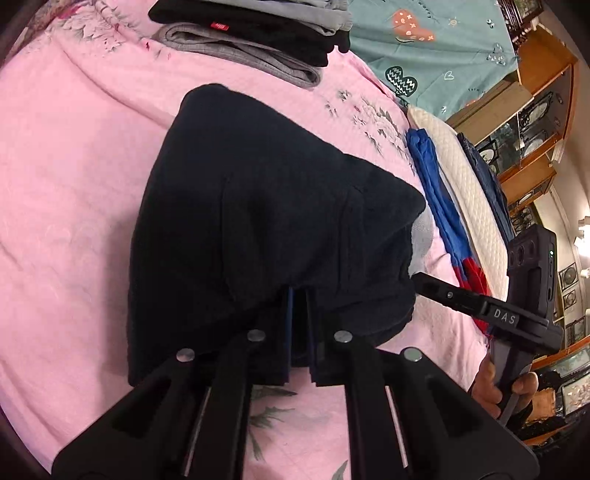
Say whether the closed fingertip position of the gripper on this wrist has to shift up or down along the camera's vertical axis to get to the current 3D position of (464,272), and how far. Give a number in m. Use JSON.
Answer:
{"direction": "down", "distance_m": 0.049}

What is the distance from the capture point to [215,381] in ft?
0.178

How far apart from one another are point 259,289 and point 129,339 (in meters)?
0.074

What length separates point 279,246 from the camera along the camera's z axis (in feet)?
0.368

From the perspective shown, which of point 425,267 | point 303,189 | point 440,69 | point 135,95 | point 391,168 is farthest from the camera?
point 440,69

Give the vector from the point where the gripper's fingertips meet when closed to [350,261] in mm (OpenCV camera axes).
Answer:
(33, -19, 1)

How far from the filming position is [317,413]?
11.2 cm

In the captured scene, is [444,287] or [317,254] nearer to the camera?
[317,254]

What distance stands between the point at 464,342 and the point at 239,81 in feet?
1.641

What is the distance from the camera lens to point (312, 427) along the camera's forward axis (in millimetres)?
104

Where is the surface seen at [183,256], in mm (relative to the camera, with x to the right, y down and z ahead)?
(-50, 9, 93)

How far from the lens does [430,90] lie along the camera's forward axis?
0.618m

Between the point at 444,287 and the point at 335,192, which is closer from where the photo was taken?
the point at 335,192

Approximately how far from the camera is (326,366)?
66 mm

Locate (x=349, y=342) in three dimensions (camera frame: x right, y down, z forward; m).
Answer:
(0.020, 0.038, 0.073)

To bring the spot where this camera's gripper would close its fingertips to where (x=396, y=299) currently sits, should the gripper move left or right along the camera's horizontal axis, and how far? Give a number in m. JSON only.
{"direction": "right", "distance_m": 0.072}

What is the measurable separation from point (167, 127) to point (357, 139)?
0.288 metres

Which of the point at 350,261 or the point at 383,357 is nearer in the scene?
the point at 383,357

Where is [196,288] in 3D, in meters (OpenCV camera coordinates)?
(-0.045, 0.024, 0.094)

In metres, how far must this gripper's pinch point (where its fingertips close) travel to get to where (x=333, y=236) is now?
0.041

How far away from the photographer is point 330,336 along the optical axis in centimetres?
7.8

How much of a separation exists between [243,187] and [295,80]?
0.926 ft

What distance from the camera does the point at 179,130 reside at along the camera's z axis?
0.095 m

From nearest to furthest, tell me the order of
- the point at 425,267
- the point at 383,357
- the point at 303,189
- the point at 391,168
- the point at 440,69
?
1. the point at 383,357
2. the point at 303,189
3. the point at 425,267
4. the point at 391,168
5. the point at 440,69

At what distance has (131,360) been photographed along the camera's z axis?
7.7 centimetres

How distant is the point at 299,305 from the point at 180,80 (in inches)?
9.67

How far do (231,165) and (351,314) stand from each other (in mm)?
108
